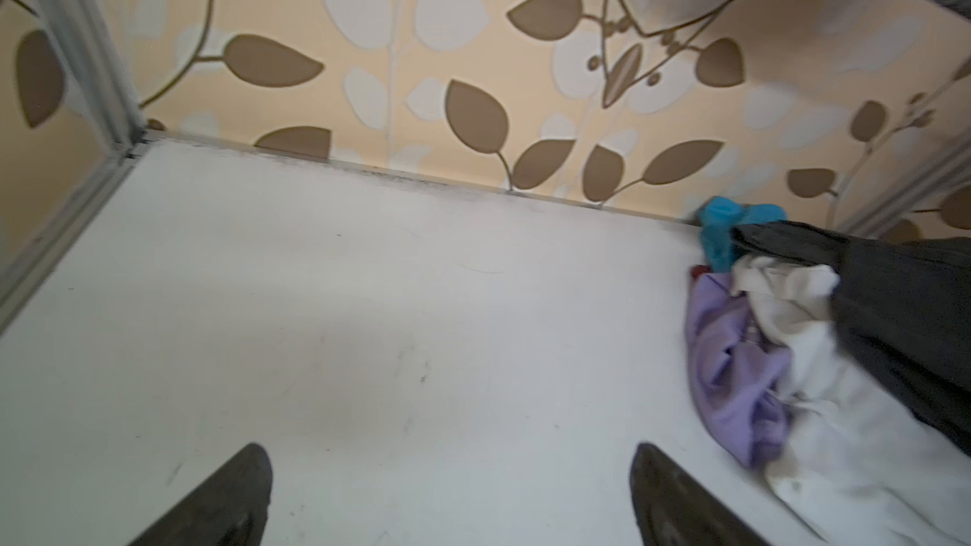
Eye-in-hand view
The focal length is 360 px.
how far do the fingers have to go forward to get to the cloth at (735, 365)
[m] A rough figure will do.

0.22 metres forward.

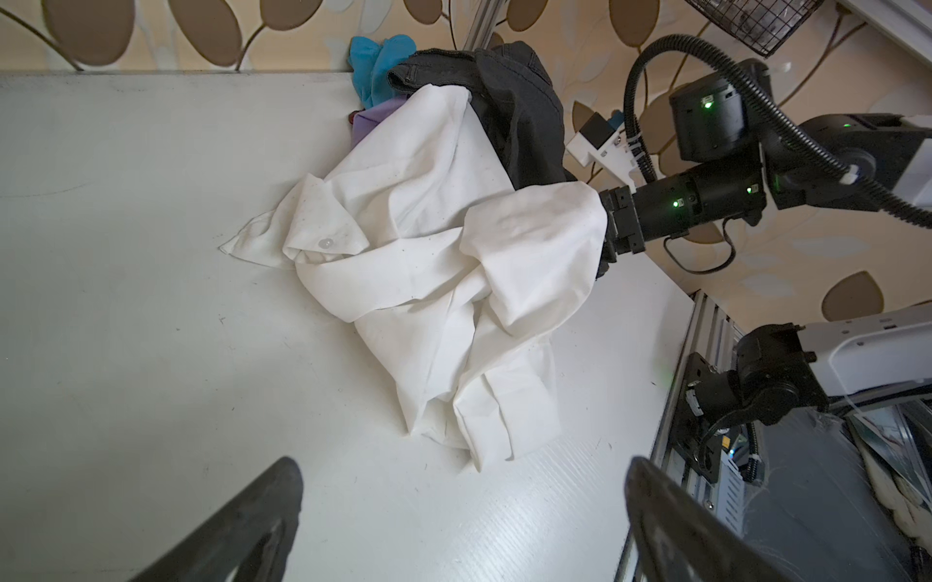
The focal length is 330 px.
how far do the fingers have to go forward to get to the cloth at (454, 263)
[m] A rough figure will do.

0.20 metres forward.

